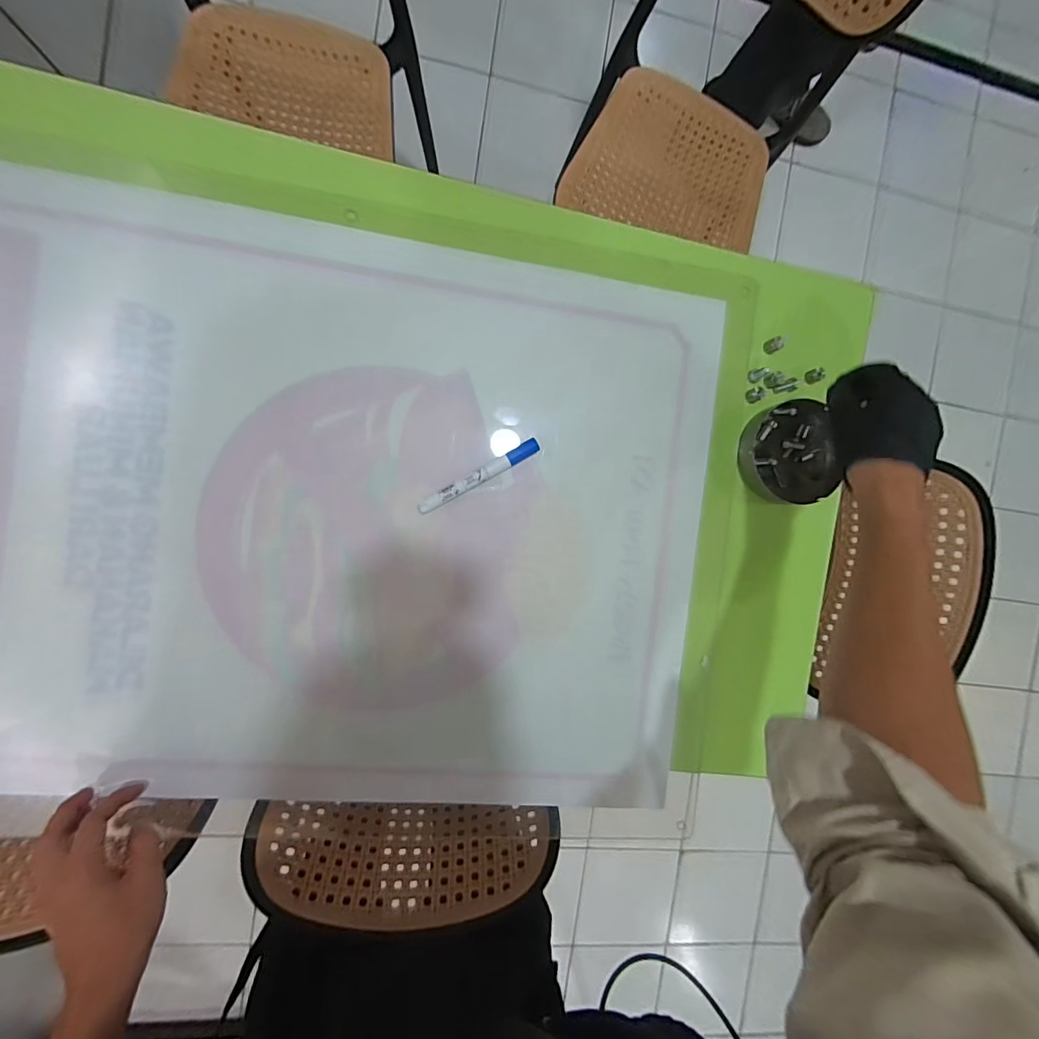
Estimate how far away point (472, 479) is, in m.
0.469
